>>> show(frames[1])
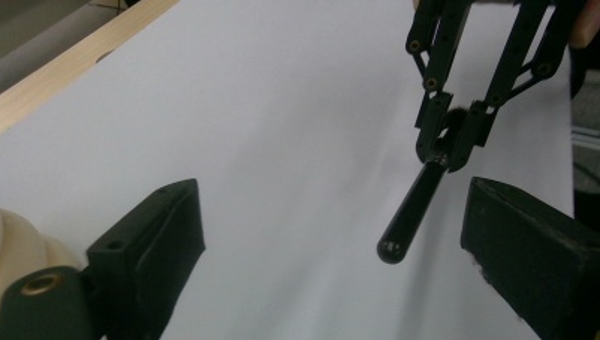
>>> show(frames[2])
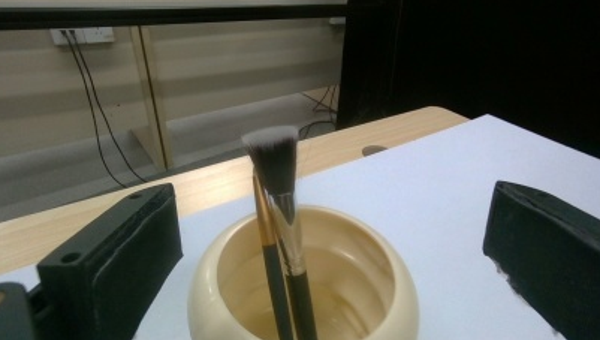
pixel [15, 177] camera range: 118.7 centimetres.
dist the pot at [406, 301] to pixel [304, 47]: 165.1 centimetres.
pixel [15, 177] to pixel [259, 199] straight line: 145.4 centimetres.
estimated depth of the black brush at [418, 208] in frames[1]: 15.0 centimetres.
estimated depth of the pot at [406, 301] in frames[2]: 13.2 centimetres.
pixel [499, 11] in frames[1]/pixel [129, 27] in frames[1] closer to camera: Pixel [499, 11] in frames[1].
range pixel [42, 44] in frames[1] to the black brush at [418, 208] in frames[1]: 185.4 centimetres.
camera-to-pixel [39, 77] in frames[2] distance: 102.2 centimetres.
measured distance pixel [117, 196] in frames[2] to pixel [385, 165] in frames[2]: 31.2 centimetres.
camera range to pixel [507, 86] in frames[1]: 16.5 centimetres.
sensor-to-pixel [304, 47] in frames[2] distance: 164.0 centimetres.
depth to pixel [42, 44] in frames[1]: 143.9 centimetres.
